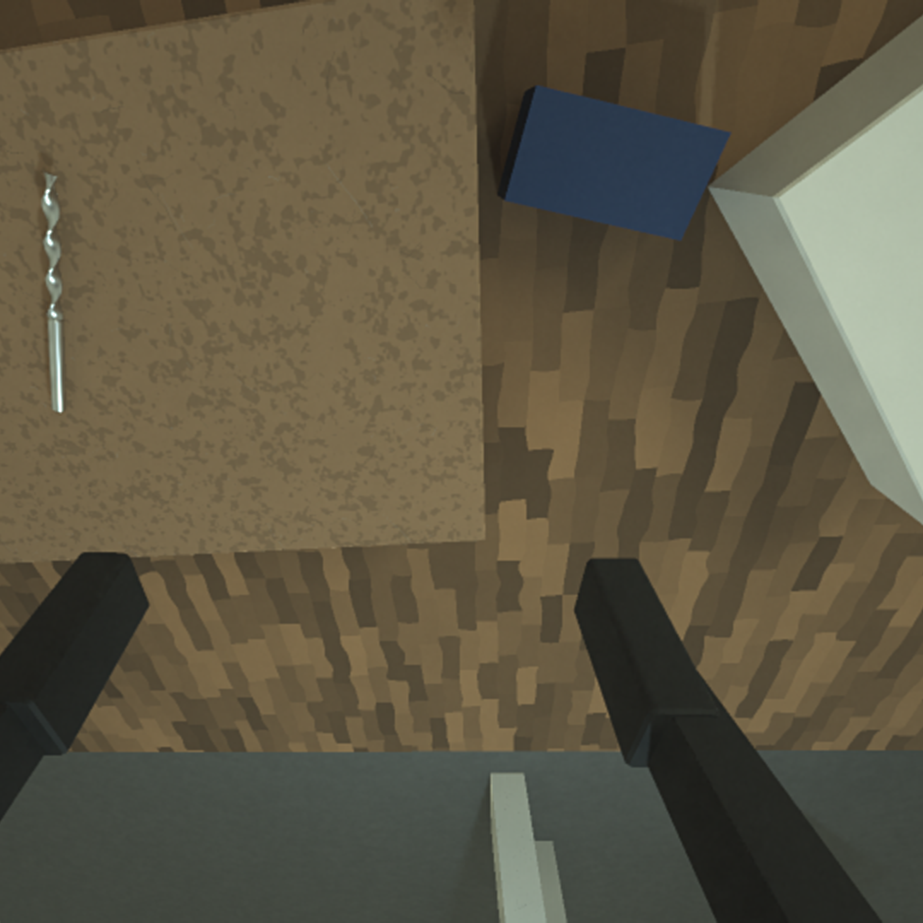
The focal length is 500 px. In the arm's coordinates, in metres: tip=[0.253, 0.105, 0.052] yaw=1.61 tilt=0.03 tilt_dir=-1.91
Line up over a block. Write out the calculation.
Block: at (609, 163)
Where the gripper would land: (383, 422)
Error right in the image: about 0.061 m
Error up in the image: about 0.066 m
Image right, in the arm's axes = (cos(yaw), sin(yaw)) = (cos(1.61), sin(1.61)) = (-0.039, 0.999)
Image up, in the arm's axes = (-sin(yaw), cos(yaw)) = (-0.999, -0.039)
Move = error right * image right + error up * image up = 0.061 * (-0.039, 0.999) + 0.066 * (-0.999, -0.039) = (-0.068, 0.058) m
Goal = tip + move = (0.253, 0.105) + (-0.068, 0.058) = (0.185, 0.163) m
Length of the move = sqrt((-0.068)^2 + 0.058^2) = 0.089 m
Lined up before moving (within 0.02 m)? 0.089 >= 0.02, so no
